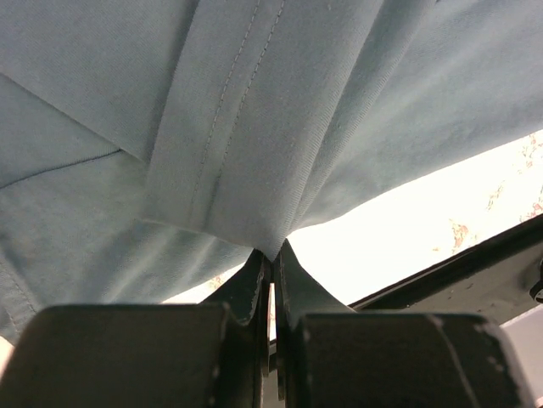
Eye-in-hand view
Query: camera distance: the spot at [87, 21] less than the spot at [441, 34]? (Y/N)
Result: Y.
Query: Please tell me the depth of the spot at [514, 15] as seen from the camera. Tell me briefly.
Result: Looks like 0.158 m.
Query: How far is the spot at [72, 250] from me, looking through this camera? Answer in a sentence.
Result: It's roughly 0.143 m from the lens.
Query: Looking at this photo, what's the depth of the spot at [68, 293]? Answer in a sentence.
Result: That's 0.151 m.
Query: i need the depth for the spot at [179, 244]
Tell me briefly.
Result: Roughly 0.158 m.
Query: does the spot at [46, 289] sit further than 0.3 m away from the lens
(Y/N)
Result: N.
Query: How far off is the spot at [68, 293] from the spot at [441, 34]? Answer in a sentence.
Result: They're about 0.206 m apart.
